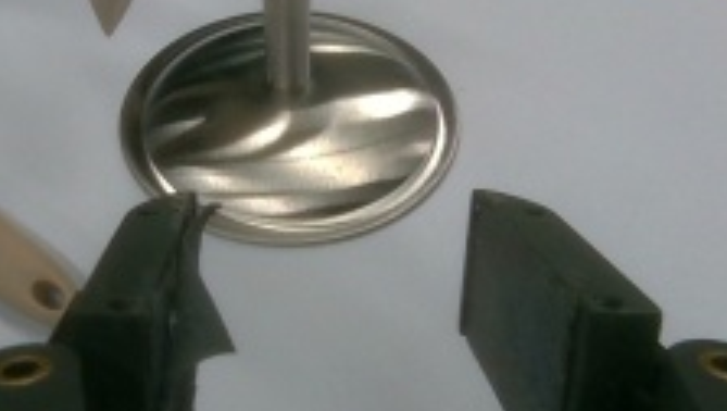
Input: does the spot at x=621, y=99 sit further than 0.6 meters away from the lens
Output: no
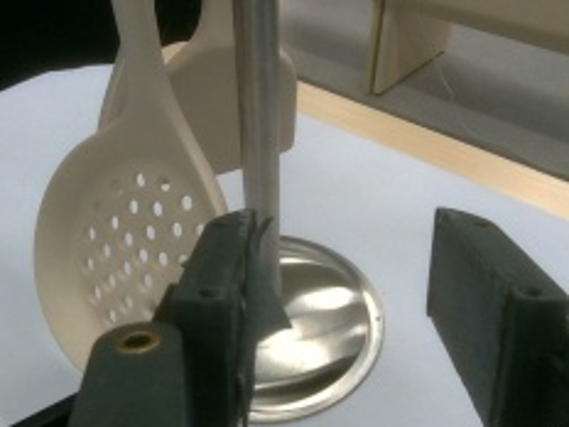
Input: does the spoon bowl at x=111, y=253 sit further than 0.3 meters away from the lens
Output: no
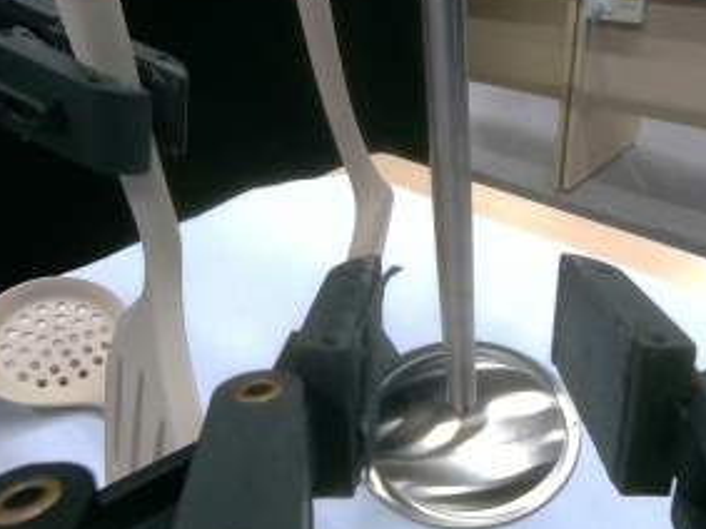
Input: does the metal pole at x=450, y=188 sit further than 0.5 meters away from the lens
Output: no
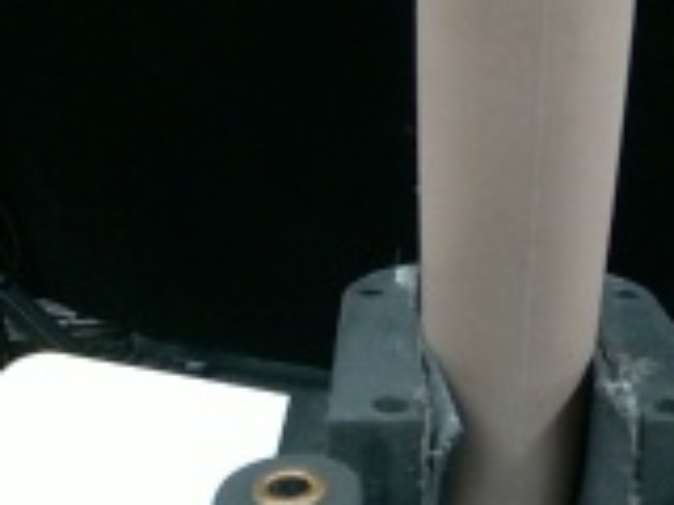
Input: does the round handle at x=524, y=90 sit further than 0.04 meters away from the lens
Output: yes
